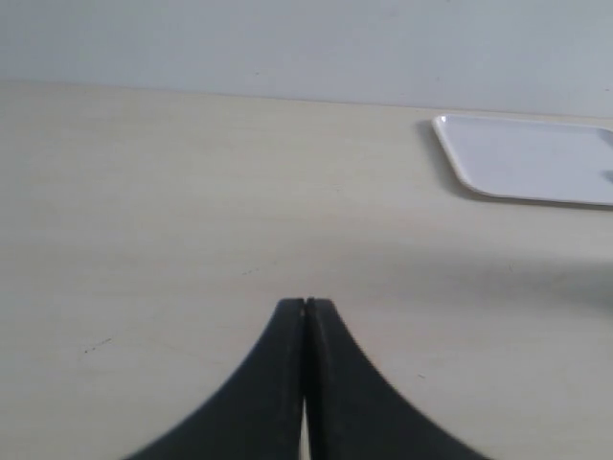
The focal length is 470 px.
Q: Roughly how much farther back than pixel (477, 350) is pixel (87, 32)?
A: 28.0 cm.
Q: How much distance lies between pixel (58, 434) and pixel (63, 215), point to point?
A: 21.1 cm.
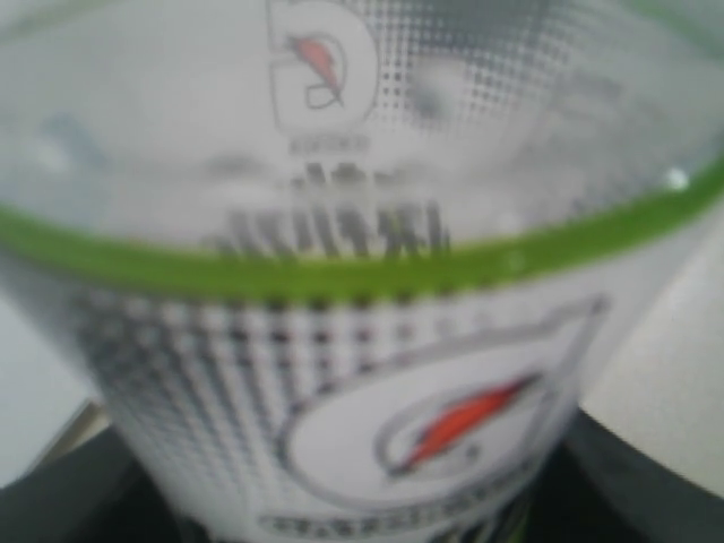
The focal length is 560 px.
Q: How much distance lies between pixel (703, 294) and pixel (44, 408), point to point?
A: 25.3 cm.
